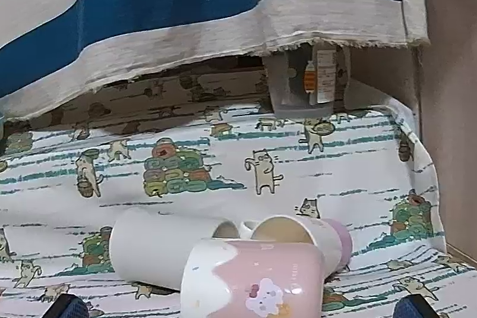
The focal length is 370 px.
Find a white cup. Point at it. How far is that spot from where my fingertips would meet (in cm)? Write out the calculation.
Where the fingertips would meet: at (245, 290), depth ≈ 12.9 cm
White cup: at (151, 244), depth ≈ 33.7 cm
Ahead = object depth − fingertip depth = 33.7 − 12.9 = 20.8 cm
Right of the fingertips ≈ -8.7 cm
Down from the fingertips ≈ 1.5 cm
Total distance = √(ahead² + right² + down²) = √(20.8² + (-8.7)² + 1.5²) = 22.6 cm
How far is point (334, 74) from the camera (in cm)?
40.3
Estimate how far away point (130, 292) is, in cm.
36.0
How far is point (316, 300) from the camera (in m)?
0.223
